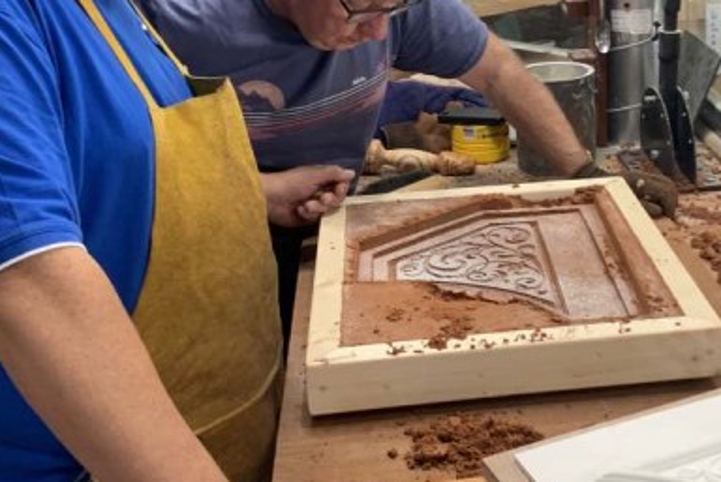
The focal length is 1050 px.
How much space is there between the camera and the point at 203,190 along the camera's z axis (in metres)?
1.34

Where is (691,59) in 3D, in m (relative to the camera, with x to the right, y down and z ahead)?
(0.72, -0.40, 2.20)

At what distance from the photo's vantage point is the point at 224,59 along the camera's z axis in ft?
6.18

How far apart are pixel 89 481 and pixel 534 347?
0.56 metres

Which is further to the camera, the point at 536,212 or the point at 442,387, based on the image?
the point at 536,212

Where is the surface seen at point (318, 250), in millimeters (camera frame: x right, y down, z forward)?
(-63, 14, 1661)

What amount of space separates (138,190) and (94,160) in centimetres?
7

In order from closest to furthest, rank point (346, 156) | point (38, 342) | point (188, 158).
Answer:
point (38, 342) → point (188, 158) → point (346, 156)

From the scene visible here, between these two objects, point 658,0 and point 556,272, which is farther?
point 658,0

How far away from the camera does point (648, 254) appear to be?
150 cm

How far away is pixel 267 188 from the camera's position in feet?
5.96

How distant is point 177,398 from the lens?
55.6 inches

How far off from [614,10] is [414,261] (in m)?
0.90

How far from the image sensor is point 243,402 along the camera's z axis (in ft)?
4.98

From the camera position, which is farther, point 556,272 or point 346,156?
point 346,156

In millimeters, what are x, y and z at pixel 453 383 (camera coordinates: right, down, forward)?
(117, 178, 1324)

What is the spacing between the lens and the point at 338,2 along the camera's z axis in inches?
71.1

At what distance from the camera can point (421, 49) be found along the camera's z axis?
2.09m

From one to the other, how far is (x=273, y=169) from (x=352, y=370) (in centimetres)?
77

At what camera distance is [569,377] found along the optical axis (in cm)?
131

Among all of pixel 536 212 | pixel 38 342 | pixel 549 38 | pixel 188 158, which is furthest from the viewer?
pixel 549 38

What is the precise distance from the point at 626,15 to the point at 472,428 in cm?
122

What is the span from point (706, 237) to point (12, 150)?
3.89 feet
